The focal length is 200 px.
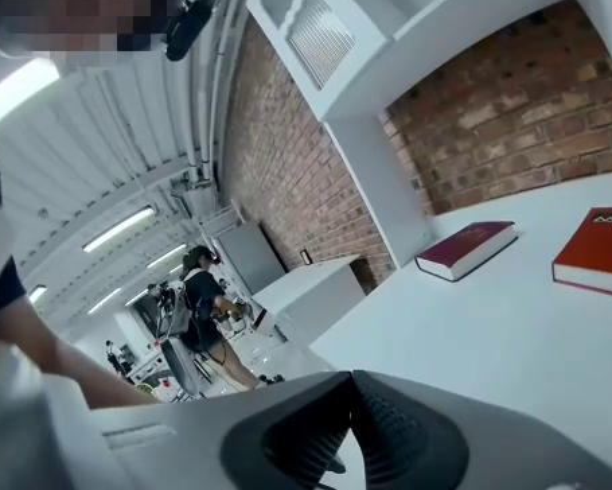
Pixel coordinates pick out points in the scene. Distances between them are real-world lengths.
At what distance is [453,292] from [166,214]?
4.509 meters

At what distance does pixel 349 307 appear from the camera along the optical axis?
1.095 metres

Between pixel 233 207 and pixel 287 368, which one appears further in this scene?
pixel 233 207

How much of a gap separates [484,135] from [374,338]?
2.095 ft

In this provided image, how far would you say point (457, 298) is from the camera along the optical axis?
0.289 metres

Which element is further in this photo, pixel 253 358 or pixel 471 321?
pixel 253 358

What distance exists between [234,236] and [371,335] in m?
2.205

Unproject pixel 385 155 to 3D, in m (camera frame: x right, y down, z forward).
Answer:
(0.246, -0.299, 0.612)

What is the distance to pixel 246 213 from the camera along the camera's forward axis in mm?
2838

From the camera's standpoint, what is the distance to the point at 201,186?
2.973 m

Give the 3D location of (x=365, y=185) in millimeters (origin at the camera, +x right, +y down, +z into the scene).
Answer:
(163, -174, 560)

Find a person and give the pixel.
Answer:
[205,314]

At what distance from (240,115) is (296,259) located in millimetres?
1434

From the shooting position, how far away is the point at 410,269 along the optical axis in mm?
514

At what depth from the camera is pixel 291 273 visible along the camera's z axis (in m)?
1.960

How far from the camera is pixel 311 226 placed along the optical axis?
5.053 ft

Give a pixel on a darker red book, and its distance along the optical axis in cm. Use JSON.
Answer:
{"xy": [467, 249], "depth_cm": 34.1}

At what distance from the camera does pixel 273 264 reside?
244.7 centimetres
